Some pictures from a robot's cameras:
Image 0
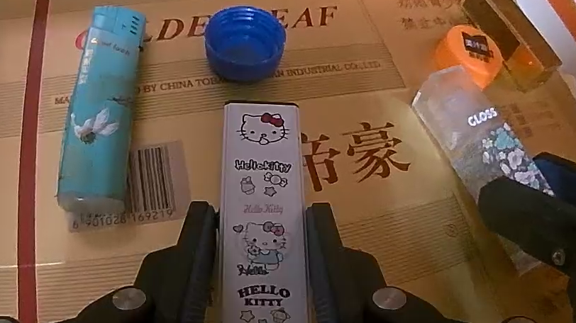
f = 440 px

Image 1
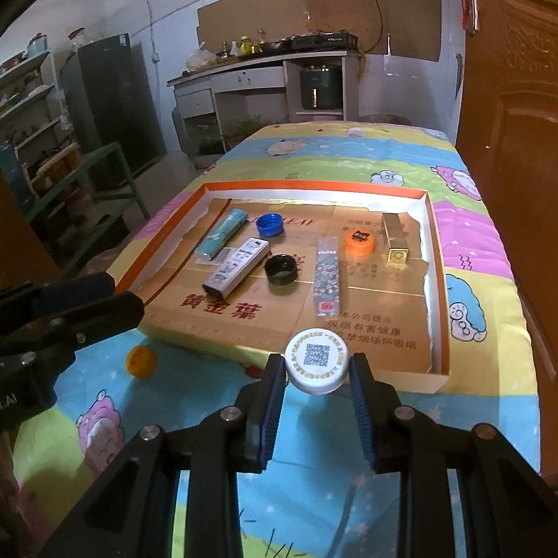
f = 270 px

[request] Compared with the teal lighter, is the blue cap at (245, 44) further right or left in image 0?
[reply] Right.
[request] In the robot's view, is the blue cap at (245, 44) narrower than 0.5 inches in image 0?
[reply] No.
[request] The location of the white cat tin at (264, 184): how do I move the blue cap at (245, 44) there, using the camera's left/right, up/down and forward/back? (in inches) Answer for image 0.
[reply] Right by 0.3 inches; down by 1.8 inches; back by 1.5 inches.
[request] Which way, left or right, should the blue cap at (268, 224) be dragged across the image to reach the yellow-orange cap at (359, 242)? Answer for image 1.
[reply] Right.
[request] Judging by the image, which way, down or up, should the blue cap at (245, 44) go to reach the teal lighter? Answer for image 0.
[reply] Down.
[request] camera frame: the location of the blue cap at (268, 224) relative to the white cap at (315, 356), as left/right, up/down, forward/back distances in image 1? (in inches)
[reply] Left by 2.2 inches; up by 4.1 inches; forward by 7.2 inches.
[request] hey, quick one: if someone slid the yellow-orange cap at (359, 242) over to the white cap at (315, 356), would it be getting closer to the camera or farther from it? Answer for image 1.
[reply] Closer.
